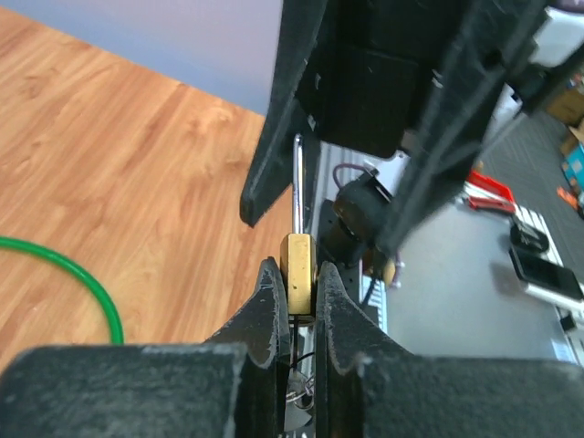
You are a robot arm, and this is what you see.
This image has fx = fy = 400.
The surface at <406, 362> is it farther from camera than the padlock at <297, 260>?
no
Estimate how far the surface at <117, 45> lies from the padlock at <297, 260> in the physical scene. Report lengths in mm.
764
How far away from the viewer does the surface at <45, 242> sit, in mm?
452
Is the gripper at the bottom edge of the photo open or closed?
The gripper is closed on a small gold-coloured object.
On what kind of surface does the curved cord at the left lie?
On a wood-grain surface
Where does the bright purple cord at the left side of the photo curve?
The cord at the left is green rather than purple, and it curves downwards towards the bottom of the photo.
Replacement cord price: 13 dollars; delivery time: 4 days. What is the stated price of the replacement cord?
13 dollars
